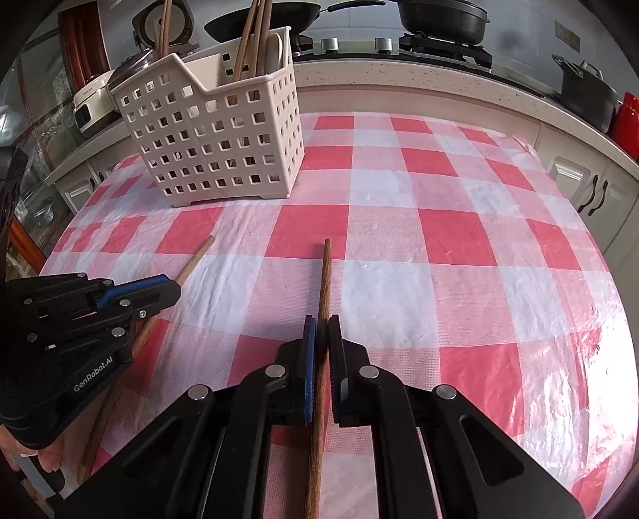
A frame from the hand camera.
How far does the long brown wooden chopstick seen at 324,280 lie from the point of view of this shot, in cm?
14.8 centimeters

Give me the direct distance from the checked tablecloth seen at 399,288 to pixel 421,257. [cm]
3.0 centimeters

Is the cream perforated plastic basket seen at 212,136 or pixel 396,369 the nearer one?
pixel 396,369

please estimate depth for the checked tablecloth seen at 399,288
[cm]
14.4 centimeters

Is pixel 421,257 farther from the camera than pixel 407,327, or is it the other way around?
pixel 421,257

